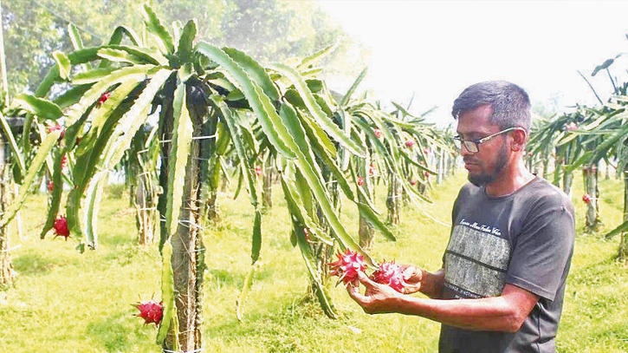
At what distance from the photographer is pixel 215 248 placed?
5.20 m

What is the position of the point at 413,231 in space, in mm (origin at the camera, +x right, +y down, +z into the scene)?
(1230, 674, 6281)

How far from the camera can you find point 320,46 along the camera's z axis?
2058 centimetres

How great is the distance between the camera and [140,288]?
3.87m

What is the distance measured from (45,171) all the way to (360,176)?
2246 mm

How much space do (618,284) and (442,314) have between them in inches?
137

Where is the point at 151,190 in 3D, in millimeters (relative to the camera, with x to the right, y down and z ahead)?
(-1435, 122, 4484)

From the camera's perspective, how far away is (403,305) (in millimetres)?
1189

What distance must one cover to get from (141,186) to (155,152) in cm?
345

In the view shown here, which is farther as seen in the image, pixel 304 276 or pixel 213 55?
pixel 304 276

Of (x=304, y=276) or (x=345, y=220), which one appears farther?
(x=345, y=220)

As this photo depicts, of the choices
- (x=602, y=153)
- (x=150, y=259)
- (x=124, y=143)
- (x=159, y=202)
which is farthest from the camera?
(x=150, y=259)

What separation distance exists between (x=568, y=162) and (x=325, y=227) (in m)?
2.95

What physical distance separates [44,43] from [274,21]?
25.4 feet

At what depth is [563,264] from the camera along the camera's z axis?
121 centimetres

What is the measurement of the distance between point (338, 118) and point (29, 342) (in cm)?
222

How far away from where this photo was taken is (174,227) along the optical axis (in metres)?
1.16

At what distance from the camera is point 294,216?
1.49 metres

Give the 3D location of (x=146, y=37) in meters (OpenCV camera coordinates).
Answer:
(-0.57, -0.47, 1.74)

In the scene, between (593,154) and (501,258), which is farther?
(593,154)

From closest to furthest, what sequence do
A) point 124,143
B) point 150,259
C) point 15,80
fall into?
point 124,143 < point 150,259 < point 15,80

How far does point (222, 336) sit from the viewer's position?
119 inches

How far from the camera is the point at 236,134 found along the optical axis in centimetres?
139
